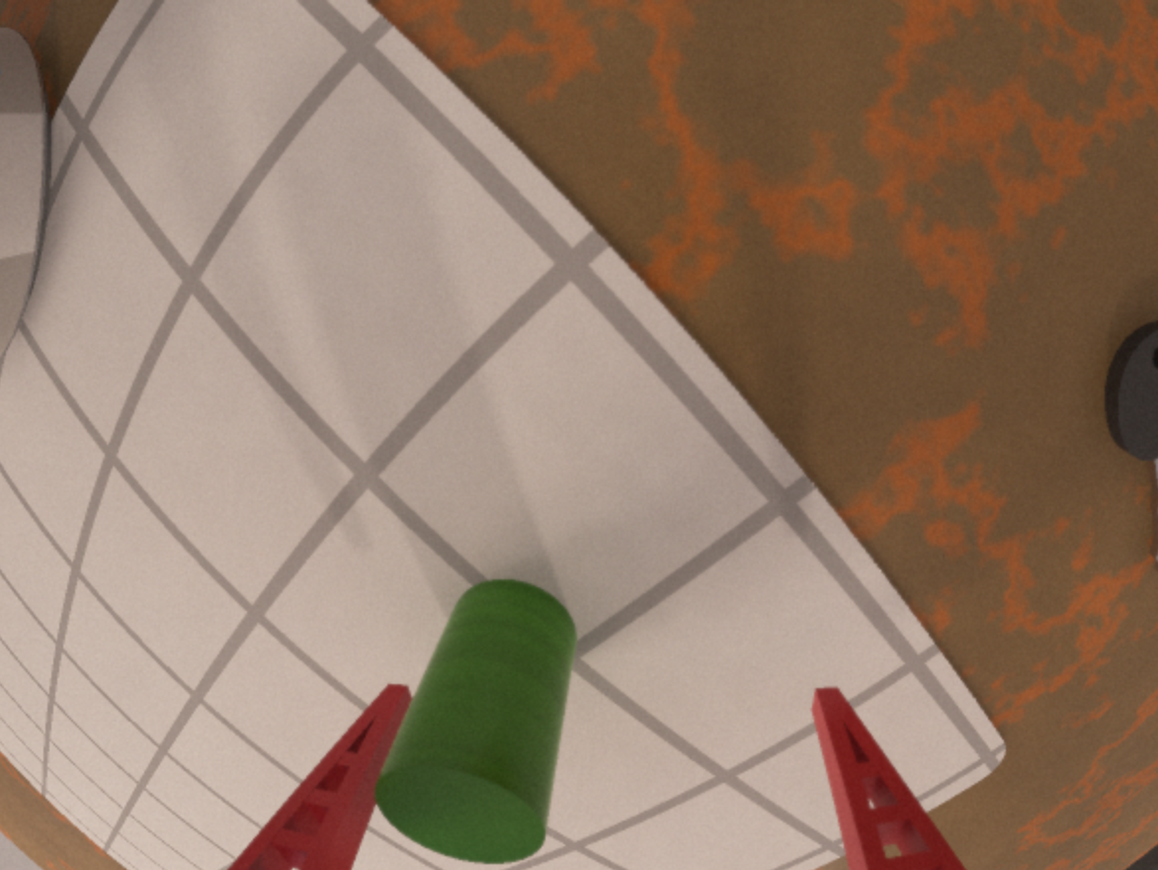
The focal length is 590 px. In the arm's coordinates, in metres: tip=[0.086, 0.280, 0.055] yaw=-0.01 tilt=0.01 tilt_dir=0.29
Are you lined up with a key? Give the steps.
Key: pixel (1157, 418)
Where the gripper would land: (609, 657)
Error right in the image ≈ 0.094 m
Error up in the image ≈ 0.042 m
Image right, in the arm's axes = (cos(yaw), sin(yaw)) = (cos(-0.01), sin(-0.01)) = (1.000, -0.010)
Image up, in the arm's axes = (-sin(yaw), cos(yaw)) = (0.010, 1.000)
Move = error right · image right + error up · image up = 0.094 · (1.000, -0.010) + 0.042 · (0.010, 1.000) = (0.094, 0.041) m
Target = tip + move = (0.086, 0.280) + (0.094, 0.041) = (0.180, 0.321) m
Distance to move = √(0.094² + 0.041²) = 0.103 m
Lined up (within 0.02 m)? 0.103 ≥ 0.02, so no
